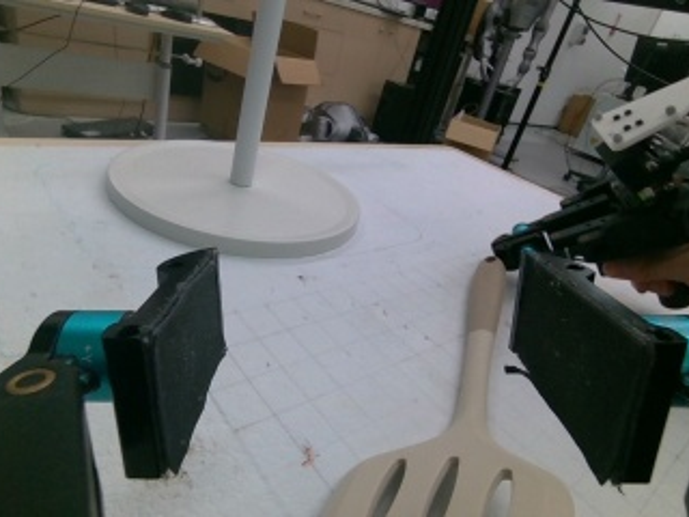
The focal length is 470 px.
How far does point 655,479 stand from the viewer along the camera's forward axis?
0.235m

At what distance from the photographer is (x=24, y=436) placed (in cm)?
5.1

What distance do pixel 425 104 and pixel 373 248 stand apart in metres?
1.309

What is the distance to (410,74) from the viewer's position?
3.506 metres

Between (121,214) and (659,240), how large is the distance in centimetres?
37.2

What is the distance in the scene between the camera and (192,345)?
0.273ft

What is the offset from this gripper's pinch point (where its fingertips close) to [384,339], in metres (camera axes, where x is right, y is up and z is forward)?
(0.019, -0.040, 0.162)

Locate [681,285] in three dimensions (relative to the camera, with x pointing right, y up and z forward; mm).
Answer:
(246, -20, 351)

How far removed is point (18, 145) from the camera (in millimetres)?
377

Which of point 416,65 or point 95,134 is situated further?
point 416,65

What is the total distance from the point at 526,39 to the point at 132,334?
13.475ft

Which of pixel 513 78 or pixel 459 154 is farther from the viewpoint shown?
pixel 513 78

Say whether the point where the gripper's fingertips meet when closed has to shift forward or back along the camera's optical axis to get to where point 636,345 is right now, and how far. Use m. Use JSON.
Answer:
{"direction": "back", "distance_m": 0.046}

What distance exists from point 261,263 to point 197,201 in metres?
0.078

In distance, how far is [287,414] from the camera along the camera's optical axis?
20.8 centimetres

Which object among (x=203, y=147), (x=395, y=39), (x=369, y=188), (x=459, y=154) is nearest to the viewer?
(x=203, y=147)

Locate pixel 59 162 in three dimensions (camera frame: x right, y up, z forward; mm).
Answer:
(-231, 78, 367)

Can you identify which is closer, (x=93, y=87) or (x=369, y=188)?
(x=369, y=188)

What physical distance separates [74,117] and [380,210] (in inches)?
92.03

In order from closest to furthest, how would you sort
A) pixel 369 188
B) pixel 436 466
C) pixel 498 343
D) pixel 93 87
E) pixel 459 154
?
pixel 436 466 → pixel 498 343 → pixel 369 188 → pixel 459 154 → pixel 93 87

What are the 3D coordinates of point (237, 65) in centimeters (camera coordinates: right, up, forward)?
(-51.1, 92.4, 221.3)

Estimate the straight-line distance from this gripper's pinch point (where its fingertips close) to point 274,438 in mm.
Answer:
112

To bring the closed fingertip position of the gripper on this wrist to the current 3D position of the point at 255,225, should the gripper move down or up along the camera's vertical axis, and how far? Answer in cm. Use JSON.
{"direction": "up", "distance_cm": 3.2}

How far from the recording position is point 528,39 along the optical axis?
3467 millimetres

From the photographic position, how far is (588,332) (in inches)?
3.13

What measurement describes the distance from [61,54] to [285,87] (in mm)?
964

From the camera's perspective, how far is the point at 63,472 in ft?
0.151
